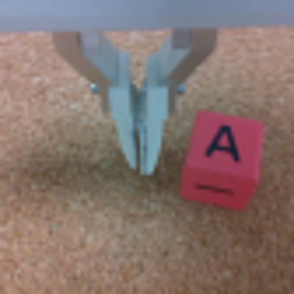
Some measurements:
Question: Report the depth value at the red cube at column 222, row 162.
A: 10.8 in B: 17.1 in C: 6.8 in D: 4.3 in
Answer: C

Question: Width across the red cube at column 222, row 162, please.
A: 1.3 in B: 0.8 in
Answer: A

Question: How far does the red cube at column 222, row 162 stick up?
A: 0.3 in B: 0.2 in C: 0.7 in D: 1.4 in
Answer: D

